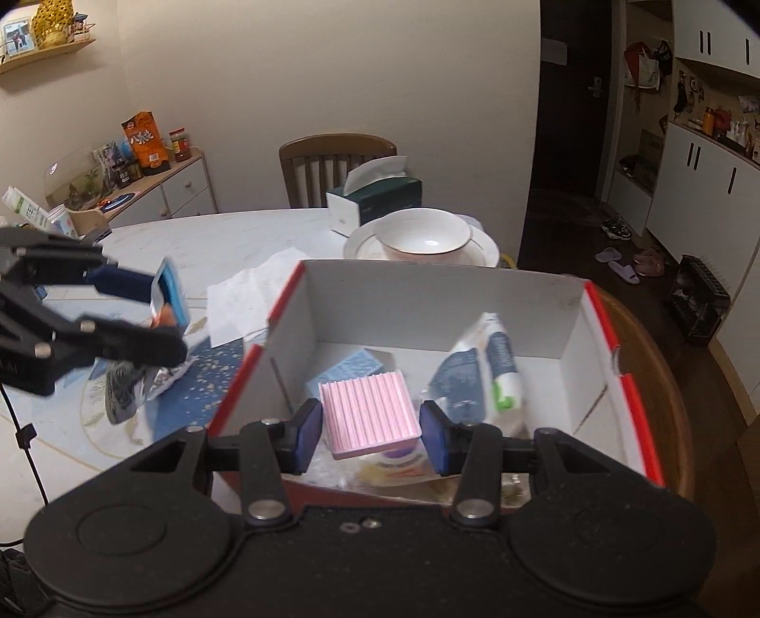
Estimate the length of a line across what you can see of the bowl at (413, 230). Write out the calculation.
Actual size: about 11.7 cm
Edges: (374, 231), (471, 231)
Apparent size = 471 - 374 = 97 px
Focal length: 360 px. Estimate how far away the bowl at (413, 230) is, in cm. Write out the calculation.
Distance = focal length * actual size / apparent size = 360 * 11.7 / 97 = 43.4 cm
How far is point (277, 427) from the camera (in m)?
0.10
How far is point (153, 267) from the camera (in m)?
0.58
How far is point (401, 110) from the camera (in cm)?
107.5
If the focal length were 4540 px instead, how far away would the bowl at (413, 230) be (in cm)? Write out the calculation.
Distance = focal length * actual size / apparent size = 4540 * 11.7 / 97 = 547.6 cm
